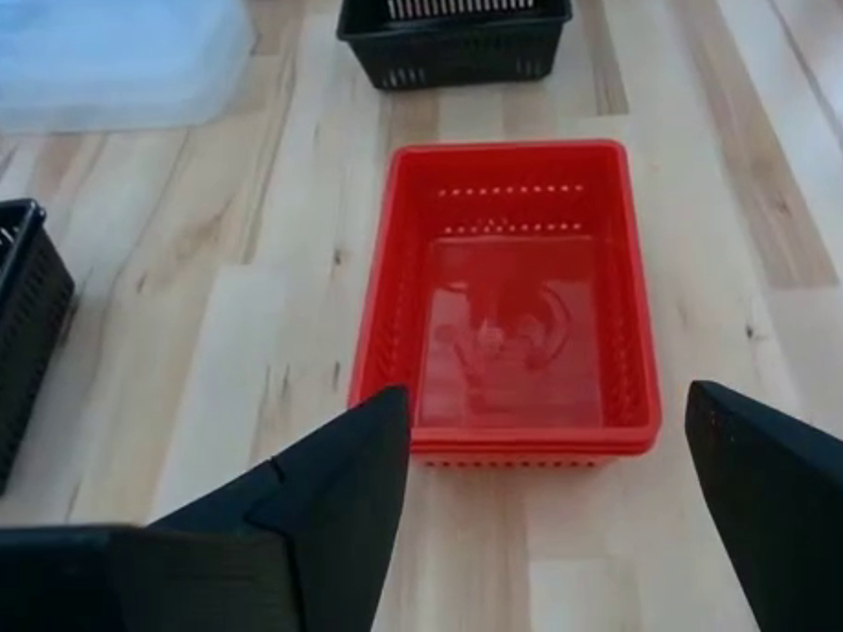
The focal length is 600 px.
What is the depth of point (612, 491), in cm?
27.0
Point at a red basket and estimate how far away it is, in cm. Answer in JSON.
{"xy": [505, 327], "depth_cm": 31.6}
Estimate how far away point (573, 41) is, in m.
0.46
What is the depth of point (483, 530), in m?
0.26
